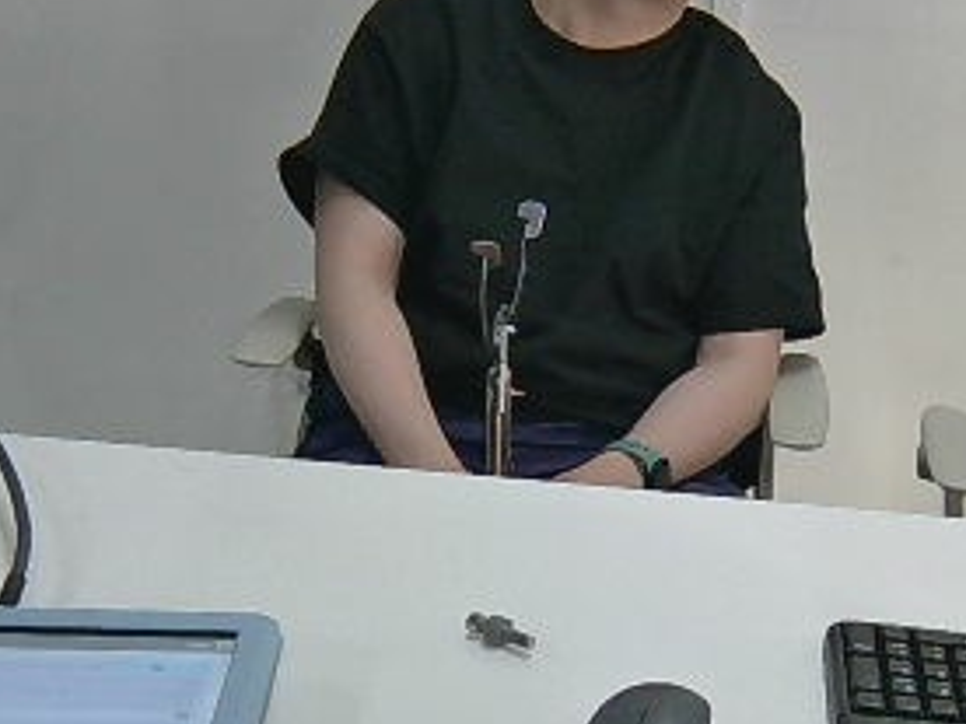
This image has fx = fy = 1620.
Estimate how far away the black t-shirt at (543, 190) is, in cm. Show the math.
Physical span ≈ 35.9 cm
Endpoints: (404, 259), (768, 80)
Span in pixels = sqrt((768 - 404)^2 + (259 - 80)^2) = 406 px
Distance from the camera = focal length * physical span / span in pixels = 1620 * 35.9 / 406 = 143.2 cm
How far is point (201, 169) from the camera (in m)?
2.240
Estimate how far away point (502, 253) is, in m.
1.402
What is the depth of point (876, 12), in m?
2.103
